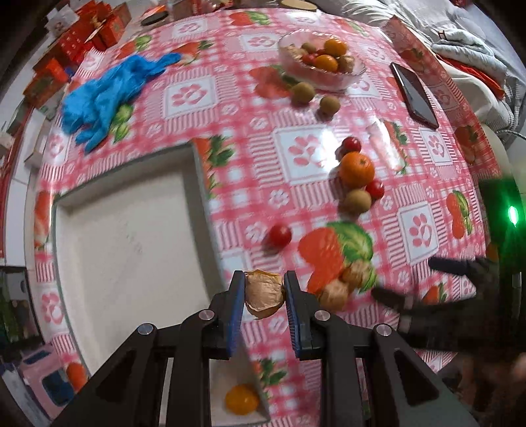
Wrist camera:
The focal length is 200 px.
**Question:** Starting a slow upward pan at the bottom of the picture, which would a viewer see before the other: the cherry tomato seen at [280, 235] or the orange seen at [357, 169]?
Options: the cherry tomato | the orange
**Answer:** the cherry tomato

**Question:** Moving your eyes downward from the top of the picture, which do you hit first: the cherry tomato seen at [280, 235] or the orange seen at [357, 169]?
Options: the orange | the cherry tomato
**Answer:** the orange

